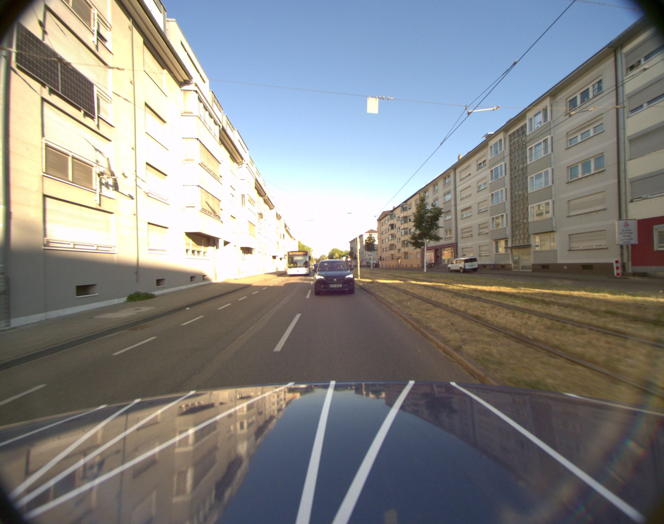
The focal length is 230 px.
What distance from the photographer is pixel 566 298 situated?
7.32 meters

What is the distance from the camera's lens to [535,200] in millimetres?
21387

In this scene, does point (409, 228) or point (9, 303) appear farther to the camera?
point (409, 228)

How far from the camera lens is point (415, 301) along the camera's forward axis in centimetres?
802

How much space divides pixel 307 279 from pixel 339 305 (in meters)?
13.3

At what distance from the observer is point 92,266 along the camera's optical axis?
7.80 meters

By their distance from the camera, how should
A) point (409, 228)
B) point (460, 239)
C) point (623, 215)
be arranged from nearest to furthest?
point (623, 215) → point (460, 239) → point (409, 228)

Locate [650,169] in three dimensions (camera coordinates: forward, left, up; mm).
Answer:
(14086, -19157, 5741)

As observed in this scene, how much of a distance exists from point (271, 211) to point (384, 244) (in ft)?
134

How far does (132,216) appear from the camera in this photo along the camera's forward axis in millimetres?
9453

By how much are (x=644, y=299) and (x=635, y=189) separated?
1375 centimetres

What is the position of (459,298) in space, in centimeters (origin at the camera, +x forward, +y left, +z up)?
(820, -443, -119)

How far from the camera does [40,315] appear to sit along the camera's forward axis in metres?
6.27

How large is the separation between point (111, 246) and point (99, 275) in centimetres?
116

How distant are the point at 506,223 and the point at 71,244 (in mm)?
32228

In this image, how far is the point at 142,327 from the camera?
655 cm

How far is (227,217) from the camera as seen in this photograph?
2030 cm

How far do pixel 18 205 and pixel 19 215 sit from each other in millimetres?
239

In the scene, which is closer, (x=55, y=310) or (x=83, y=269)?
(x=55, y=310)

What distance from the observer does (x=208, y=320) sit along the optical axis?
7.17 metres

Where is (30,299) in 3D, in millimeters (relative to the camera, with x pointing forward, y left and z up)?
(6072, 7874, -921)

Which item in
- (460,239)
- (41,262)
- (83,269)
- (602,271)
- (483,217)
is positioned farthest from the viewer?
(460,239)

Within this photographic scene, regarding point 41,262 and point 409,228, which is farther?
point 409,228
